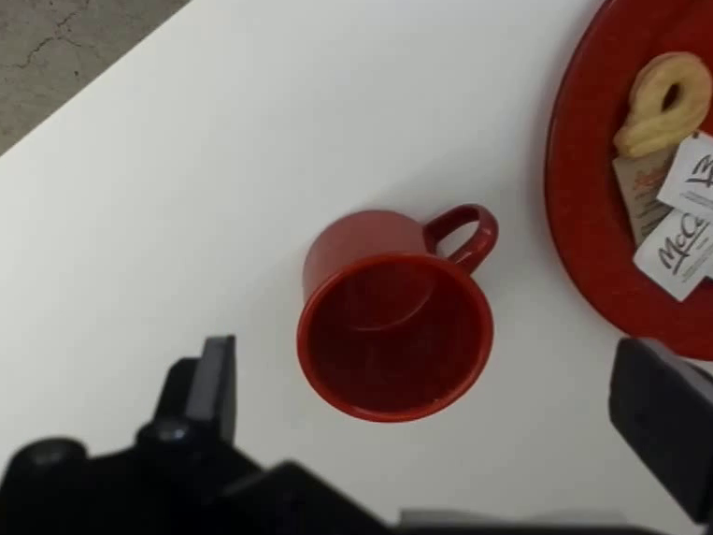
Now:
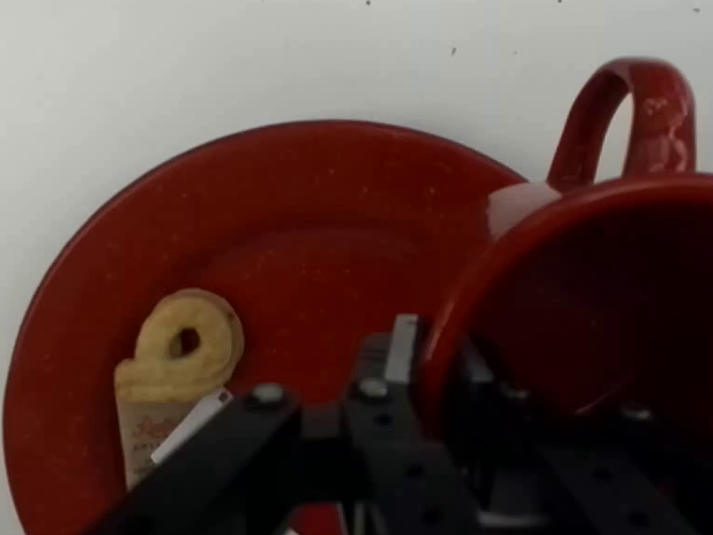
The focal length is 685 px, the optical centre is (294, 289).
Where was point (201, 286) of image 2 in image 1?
[672, 48]
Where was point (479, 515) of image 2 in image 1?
on the gripper
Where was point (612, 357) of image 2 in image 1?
out of view
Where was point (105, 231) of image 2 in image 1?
[599, 29]
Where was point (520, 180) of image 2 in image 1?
out of view
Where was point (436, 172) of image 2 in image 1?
out of view
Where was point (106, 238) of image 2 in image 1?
[601, 35]
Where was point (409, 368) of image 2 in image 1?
on the gripper
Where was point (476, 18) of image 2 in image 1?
out of view
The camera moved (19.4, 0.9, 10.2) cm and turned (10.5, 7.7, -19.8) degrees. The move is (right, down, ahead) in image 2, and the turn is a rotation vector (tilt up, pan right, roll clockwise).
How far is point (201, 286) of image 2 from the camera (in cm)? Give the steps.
Match in image 1: (672, 48)
Lens distortion: small
With the camera's turn undone = (672, 48) rotated by (-10.5, -7.7, 19.8) degrees = (584, 303)
Disparity in x = 584 - 201 = 383 px
Pixels from centre = 584 - 294 = 290 px
Depth = (focal length · move right - pixels from centre · move ahead) / disparity = (685 · 19.4 - 290 · 10.2) / 383 = (13289 - 2958) / 383 = 10331 / 383 = 27.0 cm
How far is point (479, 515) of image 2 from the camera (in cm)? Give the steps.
Match in image 1: it moves with the camera, so can't triangulate
Depth by eye ≈ 9.0 cm
